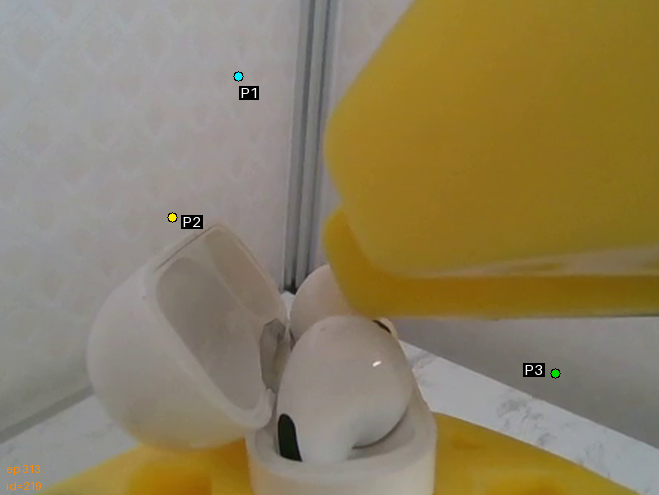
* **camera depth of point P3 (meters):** 0.727
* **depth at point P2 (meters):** 0.672
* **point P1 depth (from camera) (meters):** 0.690
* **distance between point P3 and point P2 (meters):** 0.504
